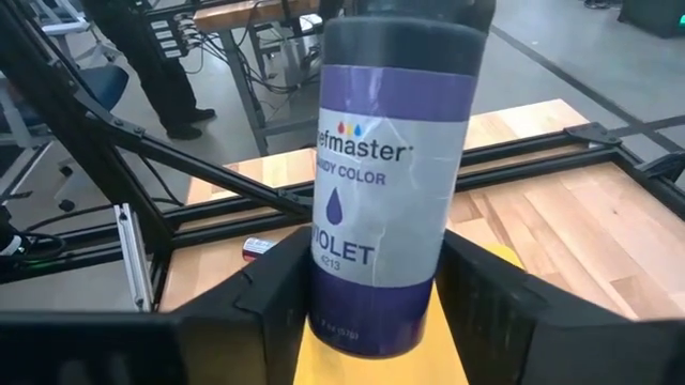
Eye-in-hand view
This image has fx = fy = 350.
Prompt: Could you tell me how far apart the spot at pixel column 202, row 103 and the spot at pixel column 632, row 49 really are in meters? Leave out the unit.
Response: 3.2

Prompt: Work out how much farther the spot at pixel column 165, row 103 lies from the camera than the spot at pixel column 554, row 244 does. [meters] Leave out the unit.
Response: 1.8

Prompt: Distance of the spot at pixel column 202, row 103 from the lens in meters? Leave out the unit.
Response: 2.7

